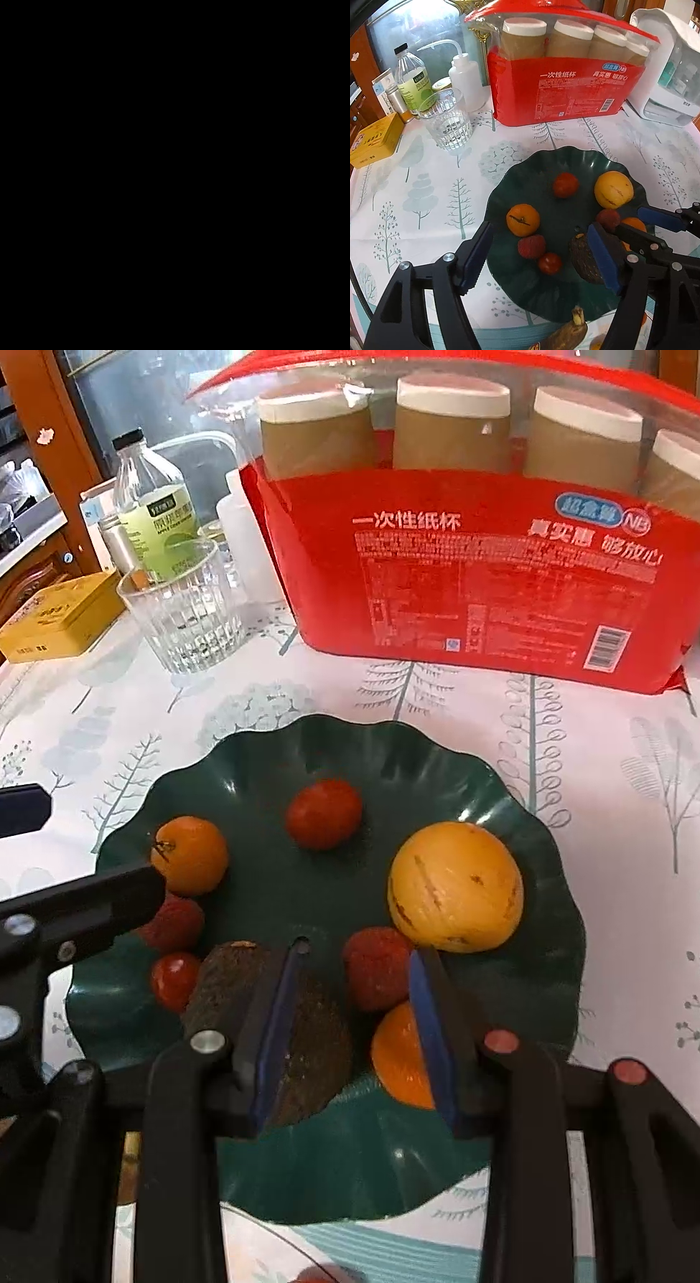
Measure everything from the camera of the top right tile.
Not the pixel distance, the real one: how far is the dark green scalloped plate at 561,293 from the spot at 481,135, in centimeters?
I get 28.5 cm.
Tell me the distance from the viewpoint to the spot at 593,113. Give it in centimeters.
31.1 cm.
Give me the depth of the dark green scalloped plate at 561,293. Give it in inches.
6.3 in, roughly.
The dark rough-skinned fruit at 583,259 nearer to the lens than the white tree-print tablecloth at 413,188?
Yes.
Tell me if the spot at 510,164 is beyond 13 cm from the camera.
Yes.
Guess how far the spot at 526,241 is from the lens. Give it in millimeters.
Maybe 174 mm.
